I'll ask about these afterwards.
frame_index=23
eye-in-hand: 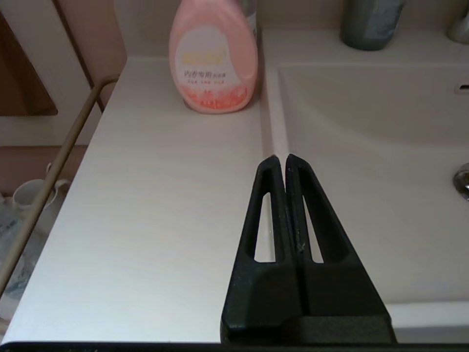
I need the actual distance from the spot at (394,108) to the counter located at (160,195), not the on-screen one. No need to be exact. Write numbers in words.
three hundred seventy-eight millimetres

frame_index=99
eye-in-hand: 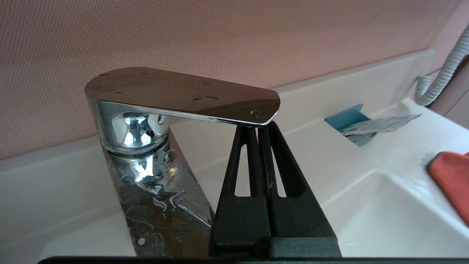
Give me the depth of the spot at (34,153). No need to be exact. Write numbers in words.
two hundred thirty-three millimetres

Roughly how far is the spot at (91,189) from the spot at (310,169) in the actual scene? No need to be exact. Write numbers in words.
two hundred eighty-nine millimetres

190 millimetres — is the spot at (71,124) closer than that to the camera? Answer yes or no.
no

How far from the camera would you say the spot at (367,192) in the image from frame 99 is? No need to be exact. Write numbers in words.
three hundred fifty-seven millimetres

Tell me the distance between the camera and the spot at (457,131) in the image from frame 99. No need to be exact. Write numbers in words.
five hundred thirty millimetres

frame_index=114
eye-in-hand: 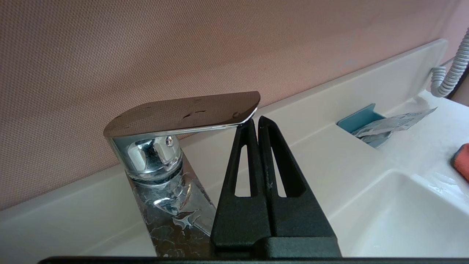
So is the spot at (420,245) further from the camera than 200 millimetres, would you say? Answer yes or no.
yes

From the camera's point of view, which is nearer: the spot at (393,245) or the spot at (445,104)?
the spot at (393,245)

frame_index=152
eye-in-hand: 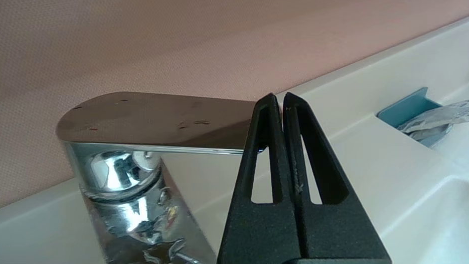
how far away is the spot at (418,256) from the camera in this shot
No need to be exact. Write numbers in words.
three hundred thirty-four millimetres

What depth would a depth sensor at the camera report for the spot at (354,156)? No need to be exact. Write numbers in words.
three hundred eighty-two millimetres

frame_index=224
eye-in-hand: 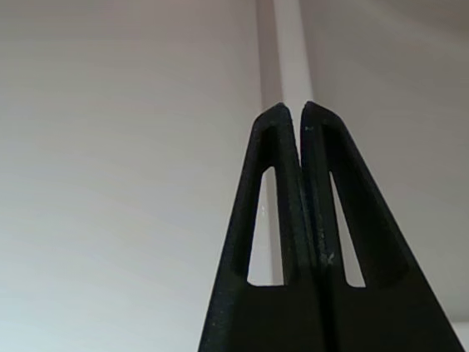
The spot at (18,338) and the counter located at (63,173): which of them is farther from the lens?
the counter located at (63,173)

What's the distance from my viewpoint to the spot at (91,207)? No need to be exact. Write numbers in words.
three hundred thirty-two millimetres

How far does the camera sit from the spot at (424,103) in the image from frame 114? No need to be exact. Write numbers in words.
five hundred seventy-three millimetres

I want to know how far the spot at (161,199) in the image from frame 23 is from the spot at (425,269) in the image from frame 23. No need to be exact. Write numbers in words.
three hundred eighteen millimetres

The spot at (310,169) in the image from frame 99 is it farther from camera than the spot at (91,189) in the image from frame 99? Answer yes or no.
yes

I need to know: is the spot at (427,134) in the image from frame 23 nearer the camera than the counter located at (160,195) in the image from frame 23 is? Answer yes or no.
no

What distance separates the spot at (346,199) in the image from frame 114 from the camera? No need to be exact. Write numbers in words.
three hundred twenty millimetres

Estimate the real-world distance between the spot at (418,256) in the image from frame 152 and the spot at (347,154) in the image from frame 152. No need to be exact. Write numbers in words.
one hundred twenty-nine millimetres

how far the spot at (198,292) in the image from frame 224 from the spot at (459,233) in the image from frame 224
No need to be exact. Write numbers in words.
one hundred eighty-five millimetres

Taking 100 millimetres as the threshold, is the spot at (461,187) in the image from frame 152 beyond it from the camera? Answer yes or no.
yes

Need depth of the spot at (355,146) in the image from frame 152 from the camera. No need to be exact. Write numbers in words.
three hundred ninety-eight millimetres

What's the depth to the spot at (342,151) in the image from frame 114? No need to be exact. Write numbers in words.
three hundred eighty-nine millimetres

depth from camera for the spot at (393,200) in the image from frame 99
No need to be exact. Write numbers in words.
three hundred forty-six millimetres

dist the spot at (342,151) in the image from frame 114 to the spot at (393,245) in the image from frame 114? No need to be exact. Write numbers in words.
one hundred forty-eight millimetres

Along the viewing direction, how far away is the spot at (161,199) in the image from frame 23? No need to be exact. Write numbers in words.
three hundred eighty-three millimetres

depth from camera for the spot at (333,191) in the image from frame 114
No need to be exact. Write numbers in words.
three hundred thirty millimetres

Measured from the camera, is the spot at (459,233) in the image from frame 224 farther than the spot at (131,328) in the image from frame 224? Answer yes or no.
yes

